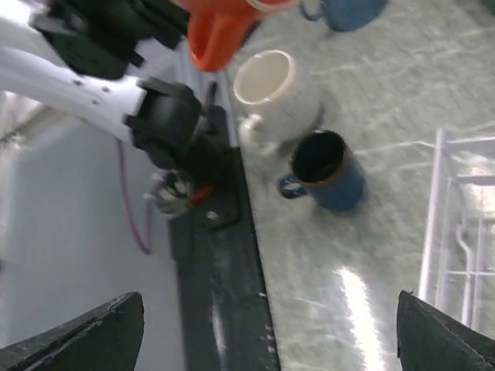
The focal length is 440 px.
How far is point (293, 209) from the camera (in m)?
0.54
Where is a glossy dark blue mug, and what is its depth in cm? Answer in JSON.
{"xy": [350, 5], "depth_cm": 55.9}
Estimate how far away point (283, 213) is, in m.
0.54
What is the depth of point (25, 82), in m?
0.46
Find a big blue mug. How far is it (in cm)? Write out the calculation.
Location: (343, 177)
Edges: (290, 159), (365, 179)
Size in the image = sqrt((365 - 290)**2 + (179 - 159)**2) = 78 px
Actual size ~ 8.3 cm
Depth = focal length * actual size / size in the image = 440 * 8.3 / 78 = 46.8 cm
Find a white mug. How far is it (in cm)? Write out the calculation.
Location: (276, 91)
Edges: (246, 62), (294, 137)
Size in the image = sqrt((294 - 246)**2 + (137 - 62)**2) = 89 px
Actual size ~ 10.8 cm
Depth = focal length * actual size / size in the image = 440 * 10.8 / 89 = 53.4 cm
